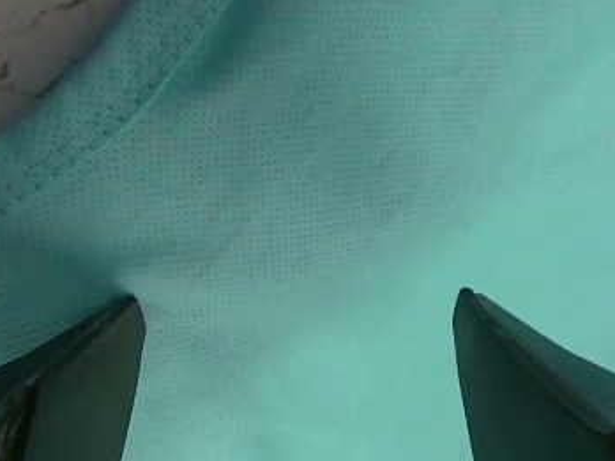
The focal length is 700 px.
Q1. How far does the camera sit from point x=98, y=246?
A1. 13.2 centimeters.

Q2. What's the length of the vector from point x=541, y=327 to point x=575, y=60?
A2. 10.1 centimeters.

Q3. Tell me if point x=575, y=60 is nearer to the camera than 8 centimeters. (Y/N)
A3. N.

